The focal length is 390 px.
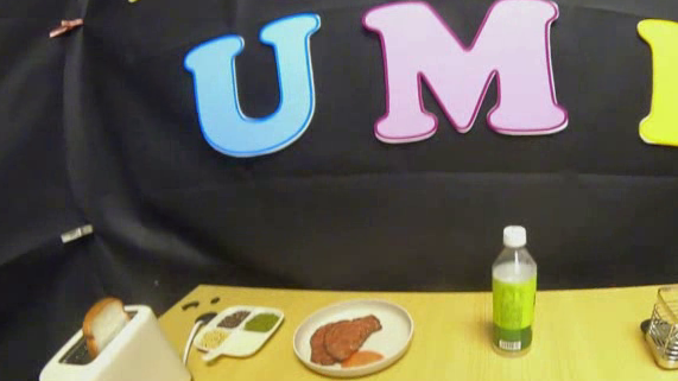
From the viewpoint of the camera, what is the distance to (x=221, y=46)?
787 millimetres

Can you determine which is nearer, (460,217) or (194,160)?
(460,217)

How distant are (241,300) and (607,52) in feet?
3.070

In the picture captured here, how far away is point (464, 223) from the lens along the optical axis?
2.345 ft

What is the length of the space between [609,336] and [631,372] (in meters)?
0.093

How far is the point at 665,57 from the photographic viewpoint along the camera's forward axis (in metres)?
0.492

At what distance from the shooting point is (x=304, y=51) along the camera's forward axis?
727 mm

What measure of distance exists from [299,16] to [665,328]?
87.4 centimetres

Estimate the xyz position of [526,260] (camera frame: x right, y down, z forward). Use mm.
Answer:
(231, 97, 435)

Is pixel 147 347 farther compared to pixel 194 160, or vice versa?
pixel 194 160

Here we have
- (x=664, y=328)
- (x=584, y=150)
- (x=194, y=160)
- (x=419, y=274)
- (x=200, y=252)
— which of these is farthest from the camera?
(x=200, y=252)

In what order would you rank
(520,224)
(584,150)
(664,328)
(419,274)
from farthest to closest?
(419,274)
(520,224)
(584,150)
(664,328)

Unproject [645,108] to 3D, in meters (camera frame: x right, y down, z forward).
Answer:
(0.533, -0.203, 0.535)

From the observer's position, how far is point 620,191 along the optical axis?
0.593 meters

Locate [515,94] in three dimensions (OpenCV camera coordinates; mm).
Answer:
(296, -206, 618)

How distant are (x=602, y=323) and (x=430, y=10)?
687mm

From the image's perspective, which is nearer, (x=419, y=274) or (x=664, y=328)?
(x=664, y=328)

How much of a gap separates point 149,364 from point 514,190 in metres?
0.688

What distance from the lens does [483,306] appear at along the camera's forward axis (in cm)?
61.7

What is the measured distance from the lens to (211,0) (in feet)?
2.519

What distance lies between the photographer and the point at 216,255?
958 millimetres

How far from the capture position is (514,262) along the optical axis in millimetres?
435

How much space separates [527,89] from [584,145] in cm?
15.7
